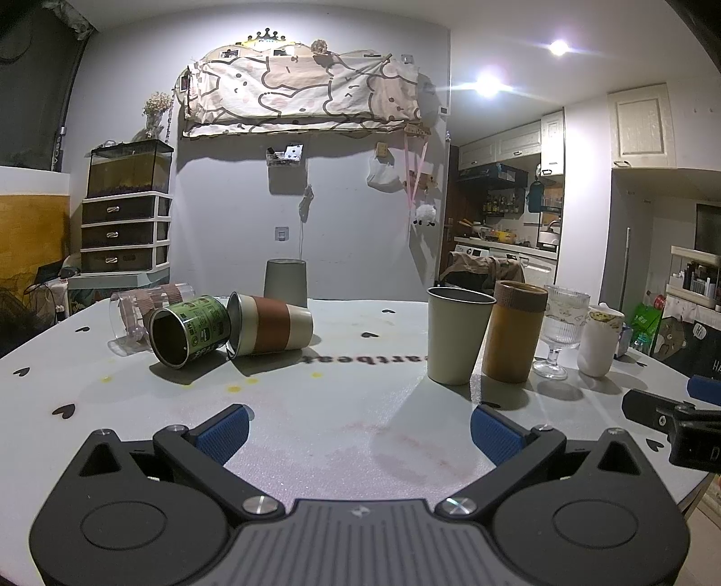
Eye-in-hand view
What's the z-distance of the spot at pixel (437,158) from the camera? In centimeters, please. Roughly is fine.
The depth is 127cm.

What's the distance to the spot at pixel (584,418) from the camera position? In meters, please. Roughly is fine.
The camera is 0.31m from the spot at pixel (584,418).

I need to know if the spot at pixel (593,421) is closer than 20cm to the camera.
nope

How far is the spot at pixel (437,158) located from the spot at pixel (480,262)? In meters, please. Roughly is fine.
0.49m or so.

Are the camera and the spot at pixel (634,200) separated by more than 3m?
nope

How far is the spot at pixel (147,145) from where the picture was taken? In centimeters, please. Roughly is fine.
90cm from the camera.

